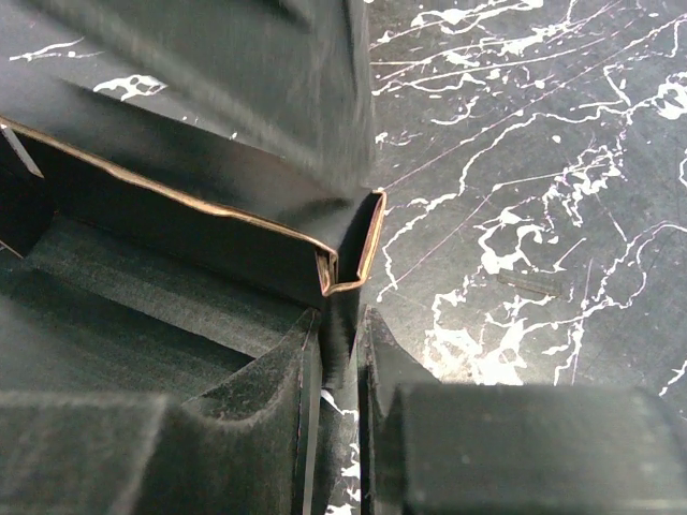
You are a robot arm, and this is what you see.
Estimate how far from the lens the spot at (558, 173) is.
25.1 cm
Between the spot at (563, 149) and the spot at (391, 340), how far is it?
20.6 cm
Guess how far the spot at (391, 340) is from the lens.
11.1 cm
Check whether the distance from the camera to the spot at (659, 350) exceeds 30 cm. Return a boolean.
False
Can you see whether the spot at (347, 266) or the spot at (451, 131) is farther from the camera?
The spot at (451, 131)
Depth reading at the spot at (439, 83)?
27.8 cm
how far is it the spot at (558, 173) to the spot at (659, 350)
10.4 cm
